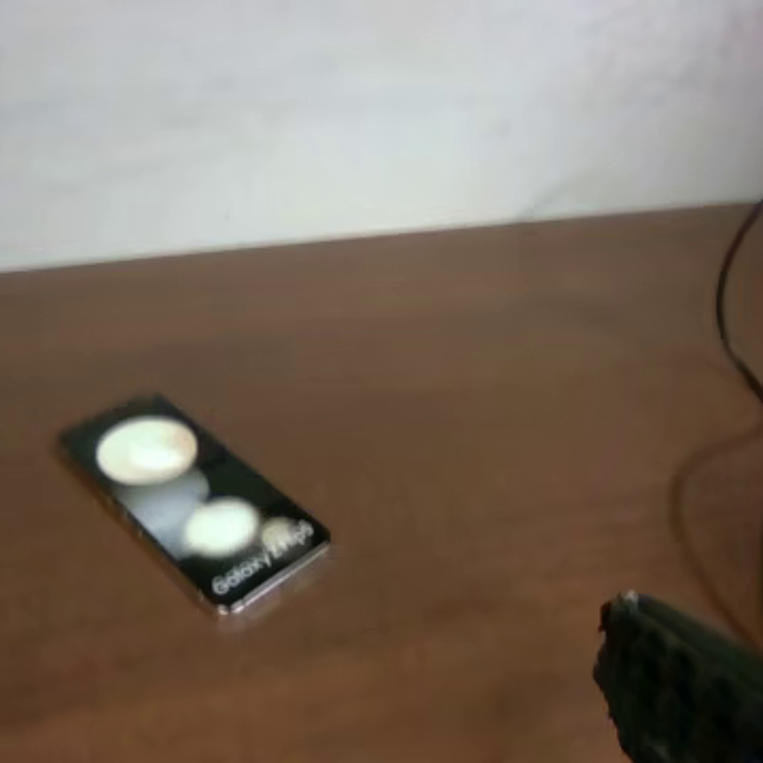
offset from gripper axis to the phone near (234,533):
left 3cm, then down 14cm
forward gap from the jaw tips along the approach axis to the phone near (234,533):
20cm
